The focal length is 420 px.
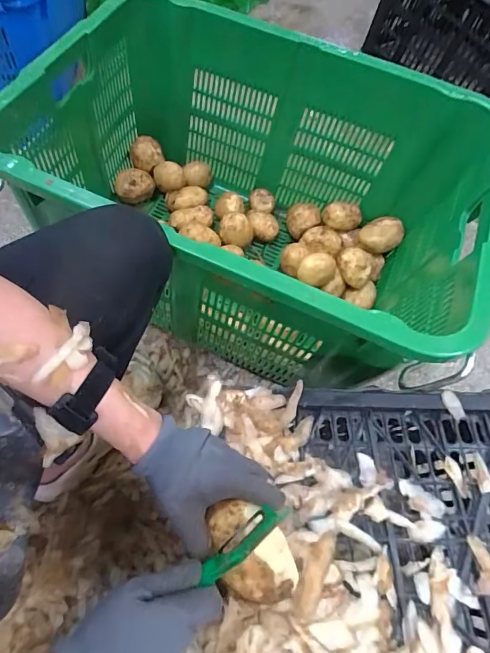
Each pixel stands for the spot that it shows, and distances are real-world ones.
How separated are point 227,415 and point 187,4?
71.7 cm

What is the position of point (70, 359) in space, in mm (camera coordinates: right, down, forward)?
(-145, 26, 337)

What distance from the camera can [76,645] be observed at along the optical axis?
0.298 metres

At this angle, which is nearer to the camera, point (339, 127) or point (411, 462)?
point (411, 462)

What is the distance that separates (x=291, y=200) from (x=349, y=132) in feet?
0.679

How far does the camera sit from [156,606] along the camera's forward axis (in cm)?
31.9

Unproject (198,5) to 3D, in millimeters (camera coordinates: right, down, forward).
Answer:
(-84, -569, 705)

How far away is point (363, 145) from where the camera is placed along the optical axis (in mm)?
816

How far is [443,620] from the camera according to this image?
0.432m

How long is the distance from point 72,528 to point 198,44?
2.835ft

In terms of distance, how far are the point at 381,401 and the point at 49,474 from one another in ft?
1.574

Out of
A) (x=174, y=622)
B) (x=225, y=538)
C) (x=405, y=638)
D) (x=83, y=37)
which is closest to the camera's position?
(x=174, y=622)

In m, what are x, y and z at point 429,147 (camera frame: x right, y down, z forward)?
(0.309, -0.309, 0.743)

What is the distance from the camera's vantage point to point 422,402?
507mm

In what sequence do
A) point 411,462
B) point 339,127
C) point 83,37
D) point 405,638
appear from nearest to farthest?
1. point 405,638
2. point 411,462
3. point 83,37
4. point 339,127

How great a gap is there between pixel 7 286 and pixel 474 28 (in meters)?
1.357

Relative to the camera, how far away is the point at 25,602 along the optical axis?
58.7 cm

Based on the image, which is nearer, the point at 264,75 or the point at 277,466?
the point at 277,466

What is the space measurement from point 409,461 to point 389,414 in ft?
0.168

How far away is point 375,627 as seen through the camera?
419 millimetres

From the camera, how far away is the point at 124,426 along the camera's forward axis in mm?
349

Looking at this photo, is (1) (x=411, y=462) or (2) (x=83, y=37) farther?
(2) (x=83, y=37)

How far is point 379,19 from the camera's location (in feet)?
4.447
